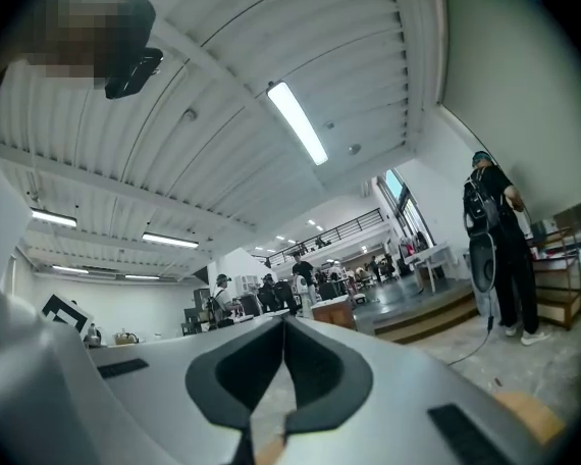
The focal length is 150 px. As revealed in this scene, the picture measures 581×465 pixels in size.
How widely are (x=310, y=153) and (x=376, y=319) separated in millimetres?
2692

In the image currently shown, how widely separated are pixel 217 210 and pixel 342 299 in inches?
107.90

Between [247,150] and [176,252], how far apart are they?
3.237 metres

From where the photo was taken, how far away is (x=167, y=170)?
1.649m

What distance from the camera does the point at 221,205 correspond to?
8.811 ft

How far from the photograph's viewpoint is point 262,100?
4.358 ft

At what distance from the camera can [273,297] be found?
3.677 m

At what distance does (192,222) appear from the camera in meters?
2.854

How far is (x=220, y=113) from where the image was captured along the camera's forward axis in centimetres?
131.7

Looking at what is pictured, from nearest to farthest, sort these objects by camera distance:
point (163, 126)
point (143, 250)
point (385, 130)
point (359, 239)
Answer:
point (163, 126)
point (385, 130)
point (143, 250)
point (359, 239)

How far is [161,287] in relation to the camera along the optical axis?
4347 millimetres

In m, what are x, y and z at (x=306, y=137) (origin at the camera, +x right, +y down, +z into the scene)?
(0.178, -1.048, 1.554)

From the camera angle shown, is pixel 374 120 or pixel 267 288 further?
pixel 267 288

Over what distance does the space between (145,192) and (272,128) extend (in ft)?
6.571

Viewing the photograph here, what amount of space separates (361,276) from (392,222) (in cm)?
211.8

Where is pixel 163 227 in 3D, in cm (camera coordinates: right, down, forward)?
(-262.4, -13.0, 263.5)

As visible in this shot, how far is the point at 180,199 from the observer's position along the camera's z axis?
218.5cm

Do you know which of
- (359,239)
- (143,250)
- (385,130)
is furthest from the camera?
(359,239)

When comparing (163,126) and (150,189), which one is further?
(150,189)

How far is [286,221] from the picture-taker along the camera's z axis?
10.876ft

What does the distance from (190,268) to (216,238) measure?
5.733 ft

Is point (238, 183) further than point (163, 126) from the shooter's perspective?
Yes

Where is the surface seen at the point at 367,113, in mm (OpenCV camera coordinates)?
(1052, -1628, 1712)
